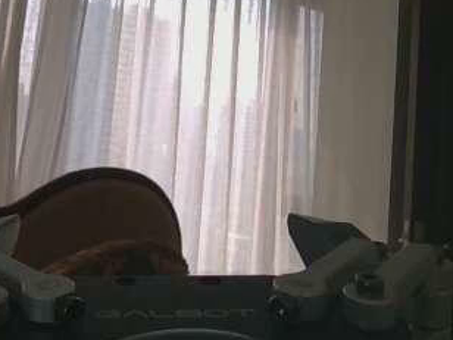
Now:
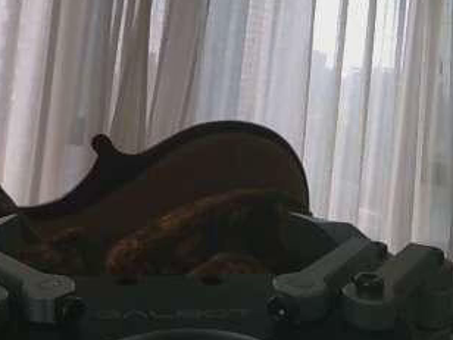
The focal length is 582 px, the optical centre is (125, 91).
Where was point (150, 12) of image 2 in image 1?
[20, 53]
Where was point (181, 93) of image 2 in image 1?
[52, 136]
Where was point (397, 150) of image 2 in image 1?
[260, 186]
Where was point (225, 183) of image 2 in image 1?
[99, 233]
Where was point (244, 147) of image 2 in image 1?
[118, 195]
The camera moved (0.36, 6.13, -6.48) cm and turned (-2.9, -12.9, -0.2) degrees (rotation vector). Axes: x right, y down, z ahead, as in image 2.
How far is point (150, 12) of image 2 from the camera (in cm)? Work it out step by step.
In image 1: (20, 53)
Lens distortion: small
Without the rotation = (20, 53) rotated by (2.9, 12.9, 0.2) degrees = (152, 24)
Shift in y = 24 − 12 = 12 px
Pixels from centre = 24 − 91 = -67 px
Depth = (focal length × move down − pixels from centre × move ahead) ÷ shift = (582 × 6.13 − (-67) × (-6.48)) ÷ 12 = (3567.66 − 434.16) ÷ 12 = 3133.5 ÷ 12 = 261.1 cm
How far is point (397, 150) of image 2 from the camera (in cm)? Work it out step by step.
In image 1: (260, 186)
Lens distortion: small
Without the rotation = (260, 186) rotated by (2.9, 12.9, 0.2) degrees = (406, 163)
Shift in y = 163 − 150 = 13 px
Pixels from centre = 163 − 91 = 72 px
Depth = (focal length × move down − pixels from centre × move ahead) ÷ shift = (582 × 6.13 − 72 × (-6.48)) ÷ 13 = (3567.66 − (-466.56)) ÷ 13 = 4034.22 ÷ 13 = 310.3 cm
